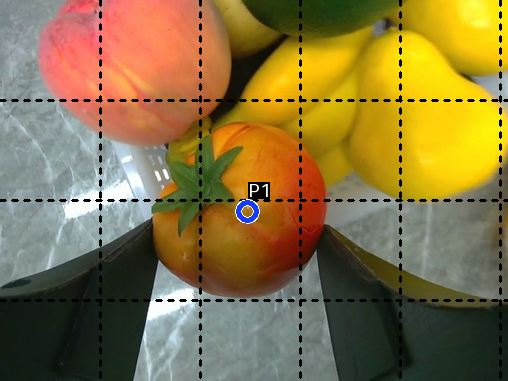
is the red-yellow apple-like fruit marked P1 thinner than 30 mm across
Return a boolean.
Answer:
False
